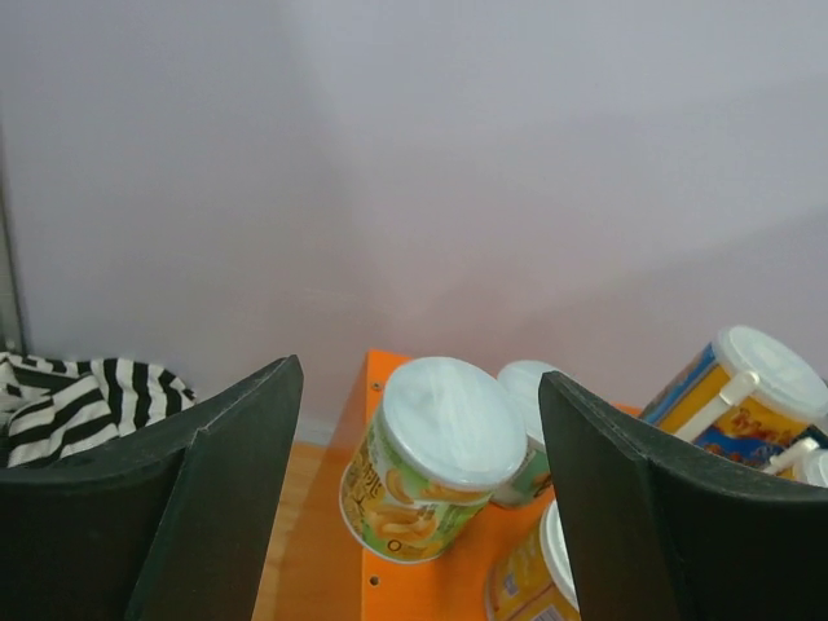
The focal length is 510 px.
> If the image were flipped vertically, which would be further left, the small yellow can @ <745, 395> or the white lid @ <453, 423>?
the white lid
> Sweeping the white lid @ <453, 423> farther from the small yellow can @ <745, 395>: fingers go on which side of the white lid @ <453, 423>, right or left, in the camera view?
right
